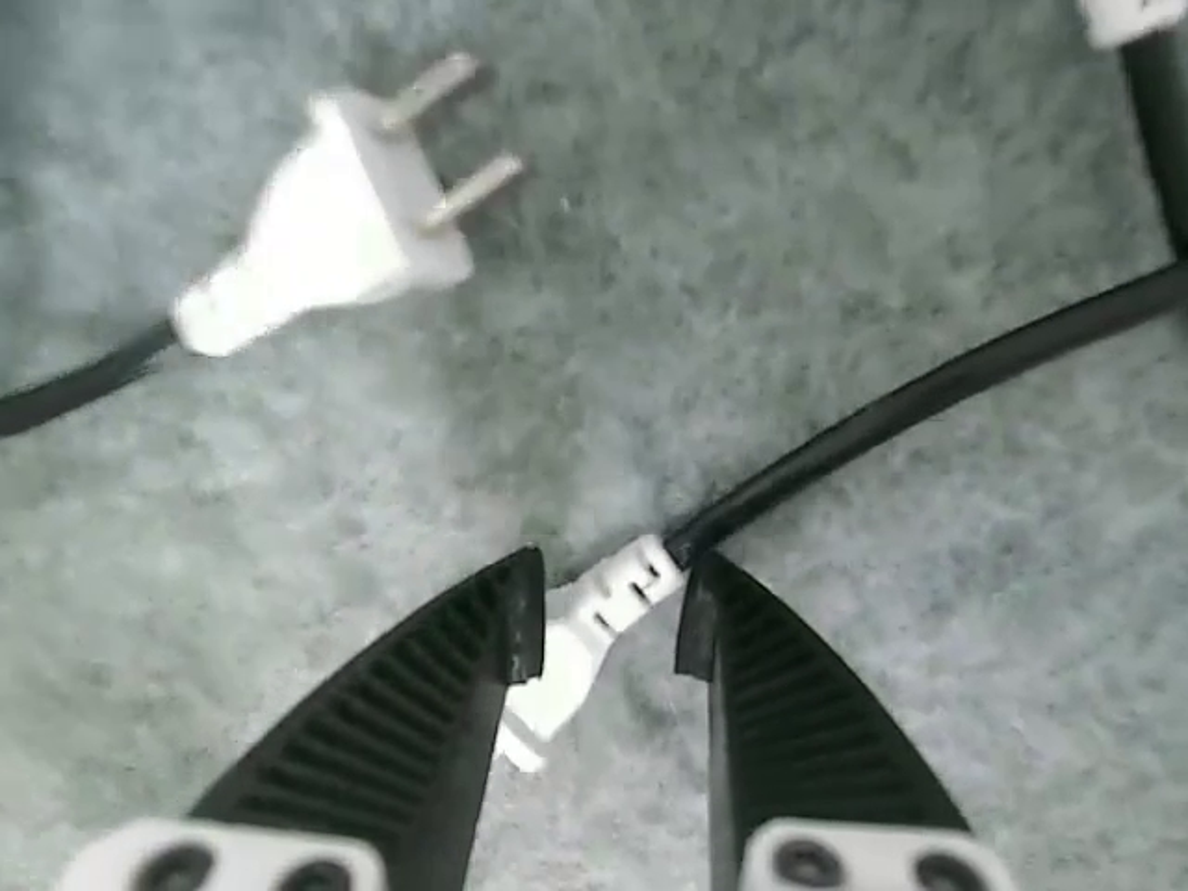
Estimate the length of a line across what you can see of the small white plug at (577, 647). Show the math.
True size ≈ 4.2 cm
Edge pixels: (500, 749), (661, 538)
Apparent size = √((661 - 500)² + (749 - 538)²) = 265 px
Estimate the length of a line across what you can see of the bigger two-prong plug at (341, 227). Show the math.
True size ≈ 2.6 cm
Edge pixels: (306, 113), (365, 303)
Apparent size = √((365 - 306)² + (303 - 113)²) = 199 px
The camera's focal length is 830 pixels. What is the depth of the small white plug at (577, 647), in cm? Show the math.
Depth = focal length · true size / apparent size = 830 · 4.2 / 265 = 13.2 cm
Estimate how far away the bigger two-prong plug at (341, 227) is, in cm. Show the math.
Depth = focal length · true size / apparent size = 830 · 2.6 / 199 = 10.8 cm
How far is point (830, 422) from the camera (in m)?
0.118
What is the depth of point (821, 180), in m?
0.106
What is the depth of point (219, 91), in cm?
10.6
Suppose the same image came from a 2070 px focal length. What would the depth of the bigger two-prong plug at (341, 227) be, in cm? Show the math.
Depth = focal length · true size / apparent size = 2070 · 2.6 / 199 = 27.0 cm
